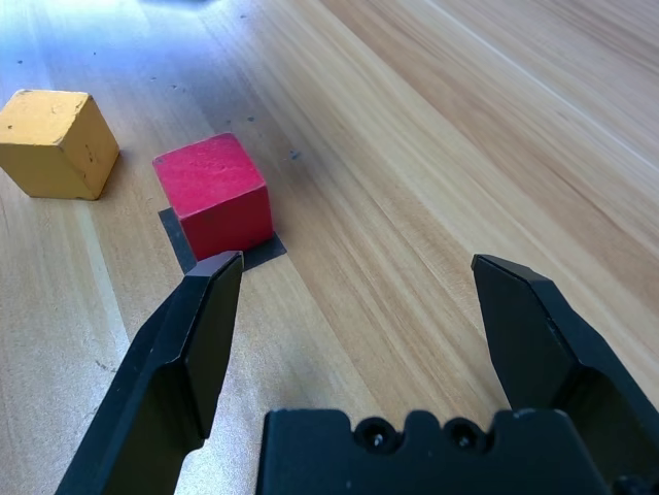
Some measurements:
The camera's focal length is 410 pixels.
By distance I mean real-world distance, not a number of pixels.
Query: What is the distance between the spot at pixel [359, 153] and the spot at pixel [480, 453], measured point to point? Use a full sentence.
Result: The distance separating the spot at pixel [359, 153] and the spot at pixel [480, 453] is roughly 20.7 centimetres.
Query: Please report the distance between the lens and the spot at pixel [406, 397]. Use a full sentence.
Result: Looking through the camera, the spot at pixel [406, 397] is about 16.6 centimetres away.
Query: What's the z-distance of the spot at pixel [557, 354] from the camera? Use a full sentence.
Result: The spot at pixel [557, 354] appears at a camera distance of 8.5 centimetres.
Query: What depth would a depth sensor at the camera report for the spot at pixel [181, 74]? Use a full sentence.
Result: The spot at pixel [181, 74] has a depth from the camera of 28.5 centimetres.
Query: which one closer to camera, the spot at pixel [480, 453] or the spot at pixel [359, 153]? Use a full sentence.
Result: For the spot at pixel [480, 453] versus the spot at pixel [359, 153], closer to the camera is the spot at pixel [480, 453].
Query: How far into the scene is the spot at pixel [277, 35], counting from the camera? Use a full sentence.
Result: The spot at pixel [277, 35] lies at roughly 31.6 centimetres from the camera.
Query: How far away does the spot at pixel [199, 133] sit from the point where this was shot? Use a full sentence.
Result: The camera's distance to the spot at pixel [199, 133] comes out to 25.1 centimetres.
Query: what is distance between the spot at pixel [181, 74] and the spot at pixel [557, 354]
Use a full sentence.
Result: The distance separating the spot at pixel [181, 74] and the spot at pixel [557, 354] is roughly 28.8 centimetres.
